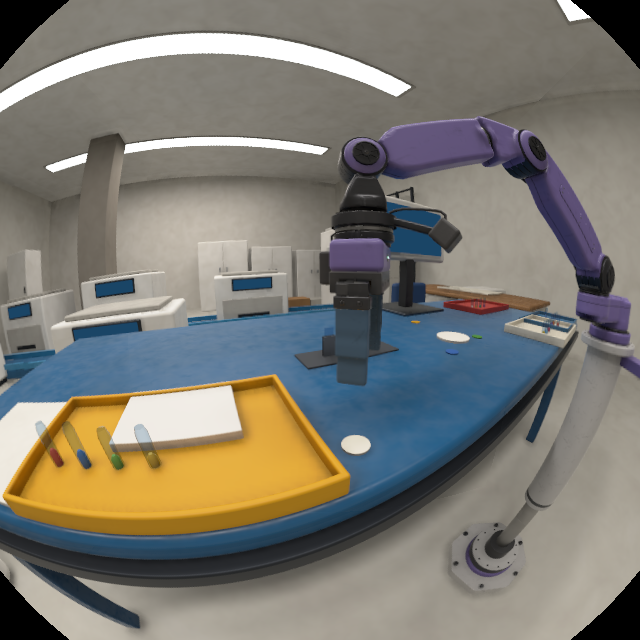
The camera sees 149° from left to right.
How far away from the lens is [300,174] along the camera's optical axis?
6996 millimetres

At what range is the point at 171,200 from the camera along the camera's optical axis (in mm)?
5914

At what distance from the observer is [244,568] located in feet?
0.498

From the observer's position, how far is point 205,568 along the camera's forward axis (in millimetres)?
141

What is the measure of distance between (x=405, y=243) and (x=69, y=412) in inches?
55.91

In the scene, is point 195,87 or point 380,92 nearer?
point 195,87

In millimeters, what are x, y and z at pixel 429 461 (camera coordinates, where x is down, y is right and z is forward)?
(187, 145, 264)

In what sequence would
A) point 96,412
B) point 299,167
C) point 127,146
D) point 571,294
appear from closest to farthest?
point 96,412, point 571,294, point 127,146, point 299,167

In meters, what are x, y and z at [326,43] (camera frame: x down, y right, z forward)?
(-3.559, 0.084, 1.682)

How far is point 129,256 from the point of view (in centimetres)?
569.8

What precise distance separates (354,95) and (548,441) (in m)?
5.172

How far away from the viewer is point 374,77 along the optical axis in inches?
91.83

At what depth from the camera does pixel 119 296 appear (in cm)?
329.1

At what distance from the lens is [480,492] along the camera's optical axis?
2.860ft

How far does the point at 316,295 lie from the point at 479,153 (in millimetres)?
7365

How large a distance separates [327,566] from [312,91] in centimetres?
527.8

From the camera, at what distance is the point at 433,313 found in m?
1.194

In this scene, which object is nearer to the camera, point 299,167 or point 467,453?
point 467,453

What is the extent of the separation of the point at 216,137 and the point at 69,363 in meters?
5.629

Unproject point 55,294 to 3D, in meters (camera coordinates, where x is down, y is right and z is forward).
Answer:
(-0.459, -4.759, 2.524)

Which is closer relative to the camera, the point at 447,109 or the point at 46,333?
the point at 46,333

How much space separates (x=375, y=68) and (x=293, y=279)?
6100 mm

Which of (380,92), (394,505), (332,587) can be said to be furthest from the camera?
(380,92)
